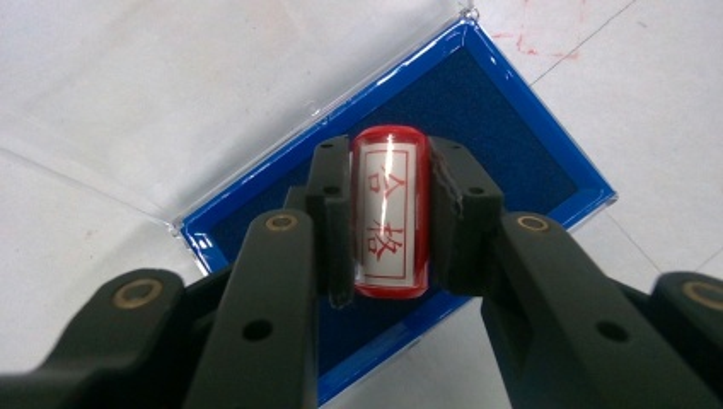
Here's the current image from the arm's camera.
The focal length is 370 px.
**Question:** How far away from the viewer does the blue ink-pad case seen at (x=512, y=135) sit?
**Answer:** 13.1 centimetres

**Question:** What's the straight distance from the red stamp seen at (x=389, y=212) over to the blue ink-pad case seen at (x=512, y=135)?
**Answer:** 6.1 centimetres

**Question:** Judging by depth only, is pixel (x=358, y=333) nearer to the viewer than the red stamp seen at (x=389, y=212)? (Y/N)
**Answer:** N

